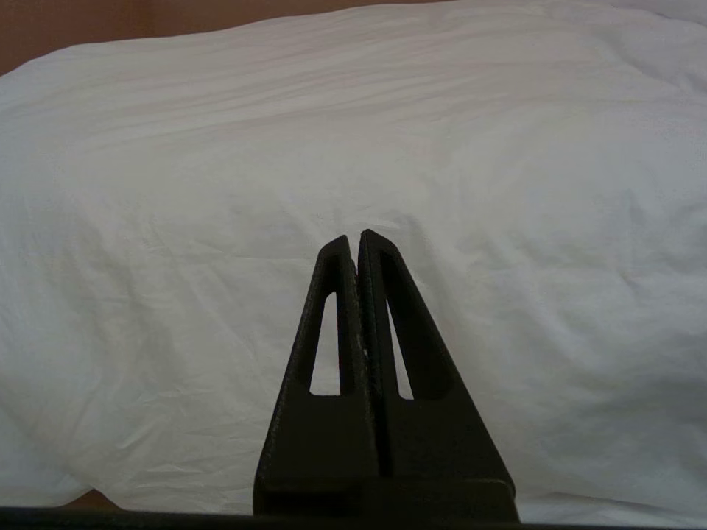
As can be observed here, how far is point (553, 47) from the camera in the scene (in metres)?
0.895

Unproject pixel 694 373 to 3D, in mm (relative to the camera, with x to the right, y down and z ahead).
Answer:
(290, 93, 430)

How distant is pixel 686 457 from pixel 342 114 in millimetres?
498

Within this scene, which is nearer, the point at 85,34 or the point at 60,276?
the point at 60,276

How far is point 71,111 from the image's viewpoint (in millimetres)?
622

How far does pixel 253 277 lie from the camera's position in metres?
0.465

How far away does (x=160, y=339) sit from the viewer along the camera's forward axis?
0.472 m

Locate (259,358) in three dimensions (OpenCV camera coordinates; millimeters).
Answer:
(-93, 92, 464)

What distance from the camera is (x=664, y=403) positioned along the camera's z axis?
43.8 centimetres

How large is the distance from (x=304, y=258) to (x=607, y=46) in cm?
76.5

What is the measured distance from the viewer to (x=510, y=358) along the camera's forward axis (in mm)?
442

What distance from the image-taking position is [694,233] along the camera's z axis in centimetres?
42.9

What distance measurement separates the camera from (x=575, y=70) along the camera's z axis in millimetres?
752

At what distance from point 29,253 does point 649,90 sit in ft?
2.508

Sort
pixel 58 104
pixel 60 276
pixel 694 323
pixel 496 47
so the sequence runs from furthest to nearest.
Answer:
pixel 496 47 → pixel 58 104 → pixel 60 276 → pixel 694 323

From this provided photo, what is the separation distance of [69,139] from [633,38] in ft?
3.123

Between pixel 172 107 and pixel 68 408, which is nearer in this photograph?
pixel 68 408

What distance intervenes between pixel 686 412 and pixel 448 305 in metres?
0.224

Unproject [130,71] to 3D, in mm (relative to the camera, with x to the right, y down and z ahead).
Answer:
(-381, -332, 789)

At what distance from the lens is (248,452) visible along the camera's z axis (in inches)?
18.66

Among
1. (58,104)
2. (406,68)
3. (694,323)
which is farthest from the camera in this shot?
(406,68)

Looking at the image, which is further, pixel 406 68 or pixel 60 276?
pixel 406 68

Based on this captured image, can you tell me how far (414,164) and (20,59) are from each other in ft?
5.758
